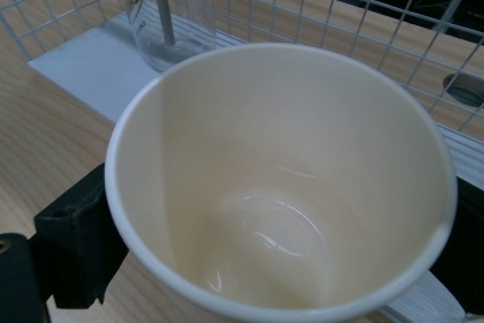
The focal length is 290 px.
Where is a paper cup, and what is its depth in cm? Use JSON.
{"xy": [280, 182], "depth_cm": 14.1}
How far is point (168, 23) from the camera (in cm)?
22.1
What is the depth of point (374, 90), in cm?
8.9
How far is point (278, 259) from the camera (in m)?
0.125
